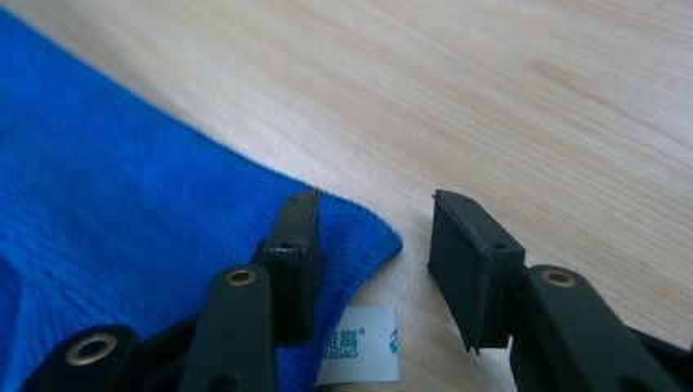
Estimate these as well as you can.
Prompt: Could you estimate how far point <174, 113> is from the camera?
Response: The depth is 14.0 cm.

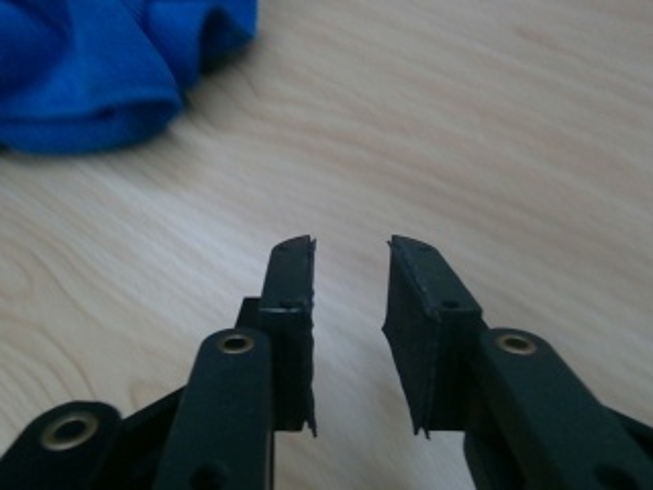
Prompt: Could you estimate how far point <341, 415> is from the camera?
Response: The depth is 12.3 cm.

